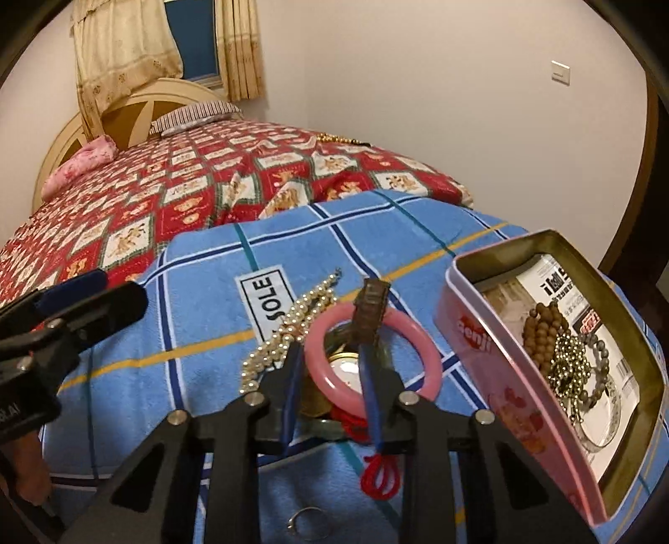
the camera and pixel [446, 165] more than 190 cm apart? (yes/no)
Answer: no
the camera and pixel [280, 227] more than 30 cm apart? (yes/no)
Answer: no
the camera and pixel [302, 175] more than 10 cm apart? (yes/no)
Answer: yes
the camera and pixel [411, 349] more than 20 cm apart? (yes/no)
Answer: no
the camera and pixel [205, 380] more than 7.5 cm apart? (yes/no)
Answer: yes
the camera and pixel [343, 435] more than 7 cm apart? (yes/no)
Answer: yes
